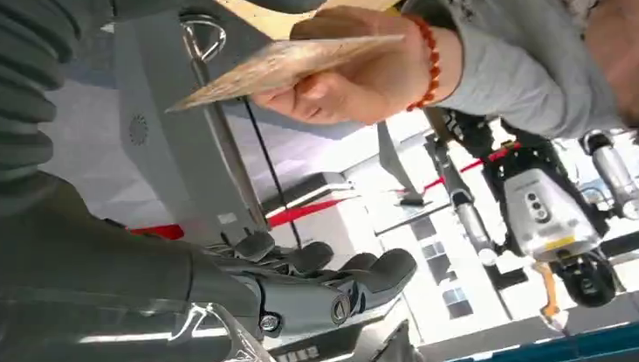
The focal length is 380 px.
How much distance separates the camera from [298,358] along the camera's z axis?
553.4 centimetres

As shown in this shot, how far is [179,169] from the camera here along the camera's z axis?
105.3 cm

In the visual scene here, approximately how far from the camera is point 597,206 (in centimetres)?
159.6

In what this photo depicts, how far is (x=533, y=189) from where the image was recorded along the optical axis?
1618 millimetres

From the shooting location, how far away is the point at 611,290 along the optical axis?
163.6cm

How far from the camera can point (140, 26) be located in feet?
3.860

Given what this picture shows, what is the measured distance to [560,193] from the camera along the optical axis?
158.0cm

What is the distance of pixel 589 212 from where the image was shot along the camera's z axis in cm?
156.5

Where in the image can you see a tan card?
(283,63)
